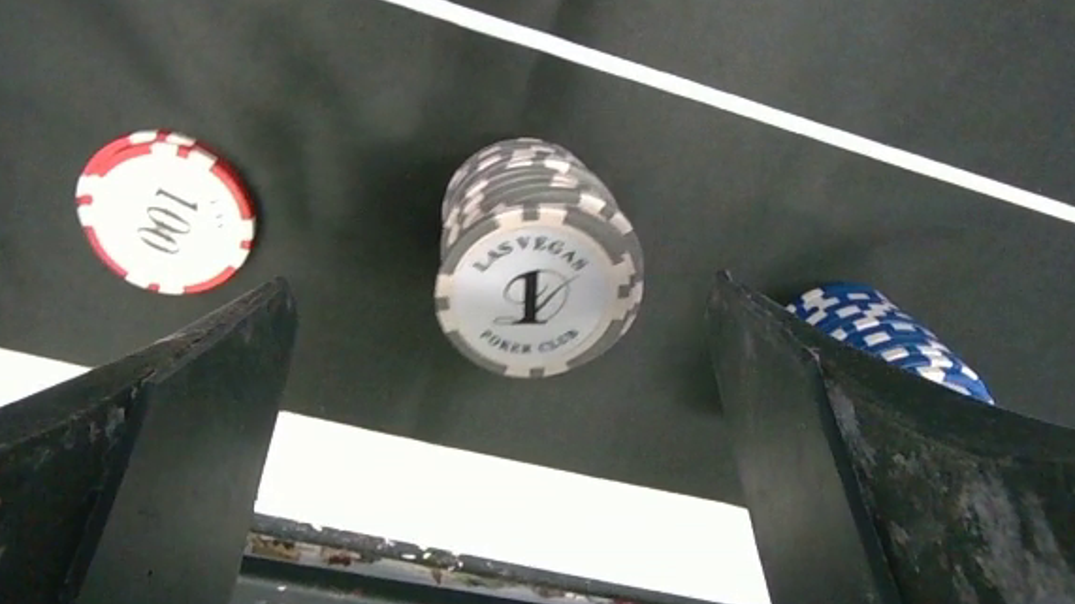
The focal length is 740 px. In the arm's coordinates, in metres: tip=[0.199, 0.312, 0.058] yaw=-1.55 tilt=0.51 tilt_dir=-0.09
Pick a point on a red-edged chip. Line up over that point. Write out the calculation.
Red-edged chip: pixel (168, 217)
Going straight down, the gripper lands at: (499, 293)
Offset right in the image ~ -0.080 m
Offset up in the image ~ 0.006 m
Image right, in the arm's axes = (cos(yaw), sin(yaw)) = (cos(-1.55), sin(-1.55)) = (0.021, -1.000)
Image up, in the arm's axes = (-sin(yaw), cos(yaw)) = (1.000, 0.021)
Move = offset right * image right + offset up * image up = -0.080 * (0.021, -1.000) + 0.006 * (1.000, 0.021) = (0.004, 0.080) m
Target = tip + move = (0.199, 0.312) + (0.004, 0.080) = (0.203, 0.392) m
Length of the move = sqrt(0.004**2 + 0.080**2) = 0.080 m
Already lined up (within 0.02 m)? 0.080 >= 0.02, so no
